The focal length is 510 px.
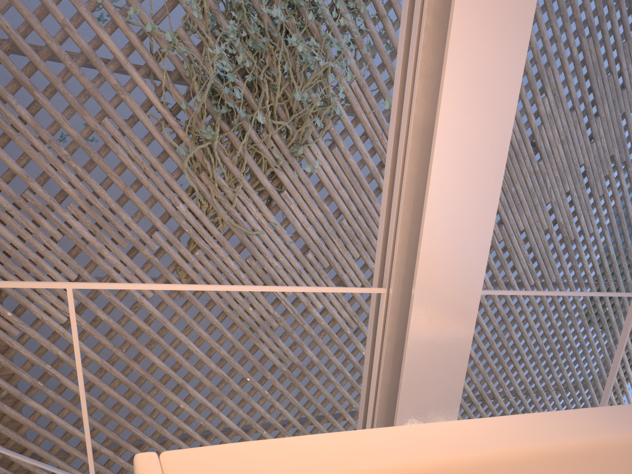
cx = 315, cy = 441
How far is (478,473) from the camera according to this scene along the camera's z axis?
620 millimetres

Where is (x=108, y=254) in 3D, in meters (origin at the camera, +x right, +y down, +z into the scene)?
(-0.84, -0.75, 2.05)

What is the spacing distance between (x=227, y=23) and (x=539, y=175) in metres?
1.91

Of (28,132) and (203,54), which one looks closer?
(28,132)

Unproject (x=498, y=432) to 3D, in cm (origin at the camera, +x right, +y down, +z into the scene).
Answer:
(25, -1, 70)

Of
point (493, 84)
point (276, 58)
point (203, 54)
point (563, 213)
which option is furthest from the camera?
point (563, 213)

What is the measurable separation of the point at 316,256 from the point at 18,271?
4.23ft

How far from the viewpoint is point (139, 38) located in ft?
6.02

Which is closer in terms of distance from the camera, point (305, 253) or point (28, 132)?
point (28, 132)

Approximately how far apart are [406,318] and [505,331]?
8.69 ft

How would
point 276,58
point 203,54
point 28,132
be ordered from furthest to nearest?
point 276,58 > point 203,54 > point 28,132

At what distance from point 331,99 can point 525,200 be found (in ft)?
4.88

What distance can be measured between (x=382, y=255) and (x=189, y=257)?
144 cm

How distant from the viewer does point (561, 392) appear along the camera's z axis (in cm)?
384

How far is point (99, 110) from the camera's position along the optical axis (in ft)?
9.93

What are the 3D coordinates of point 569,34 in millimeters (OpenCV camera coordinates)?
(1338, -2144, 2675)

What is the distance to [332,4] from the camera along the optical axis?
2141 mm

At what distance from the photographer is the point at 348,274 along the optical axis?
2.61 meters

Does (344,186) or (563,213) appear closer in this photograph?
(344,186)

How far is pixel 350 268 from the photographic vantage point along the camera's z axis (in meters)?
2.59

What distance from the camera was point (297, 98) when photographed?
6.87 ft

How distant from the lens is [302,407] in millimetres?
2776

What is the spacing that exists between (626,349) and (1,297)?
434 cm
